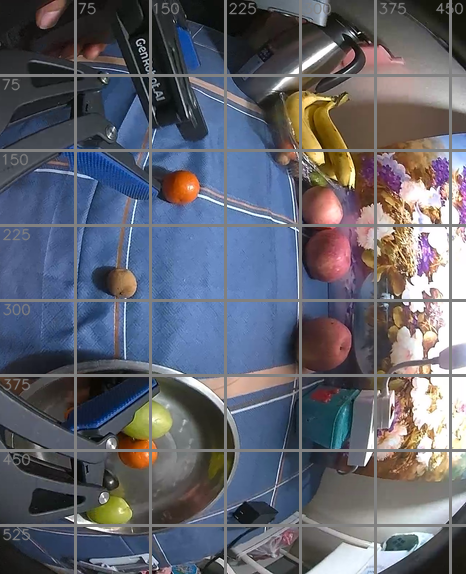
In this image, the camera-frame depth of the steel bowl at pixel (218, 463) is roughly 7 inches.
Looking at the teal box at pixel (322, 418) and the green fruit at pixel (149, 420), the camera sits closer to the green fruit.
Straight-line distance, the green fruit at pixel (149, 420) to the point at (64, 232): 7 inches.
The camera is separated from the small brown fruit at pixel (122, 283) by 6 inches.
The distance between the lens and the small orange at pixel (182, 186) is 7 inches.
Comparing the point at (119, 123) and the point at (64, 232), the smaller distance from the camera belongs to the point at (64, 232).
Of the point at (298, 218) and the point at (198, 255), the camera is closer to the point at (198, 255).
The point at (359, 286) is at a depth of 12 inches.
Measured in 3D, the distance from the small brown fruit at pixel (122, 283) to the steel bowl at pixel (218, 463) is 9 inches.
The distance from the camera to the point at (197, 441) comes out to 8 inches.
